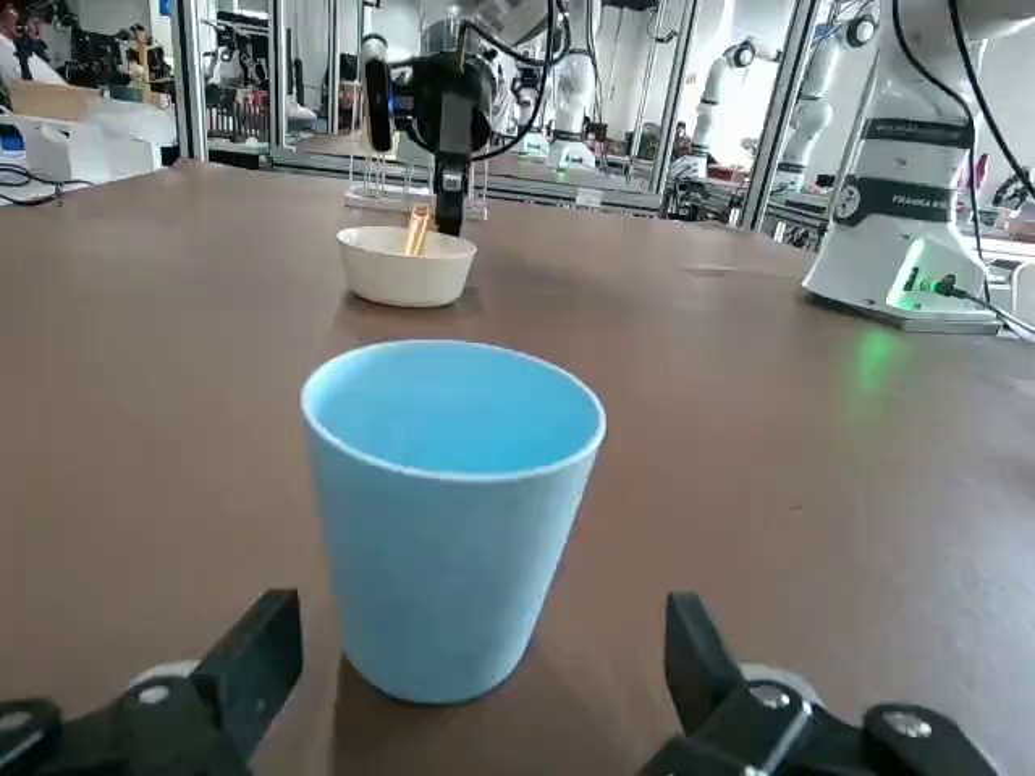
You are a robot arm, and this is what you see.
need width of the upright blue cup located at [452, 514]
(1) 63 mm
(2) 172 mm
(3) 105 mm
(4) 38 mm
1
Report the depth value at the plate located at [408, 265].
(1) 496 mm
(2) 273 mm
1
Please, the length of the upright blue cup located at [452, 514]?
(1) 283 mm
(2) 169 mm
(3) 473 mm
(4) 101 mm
4
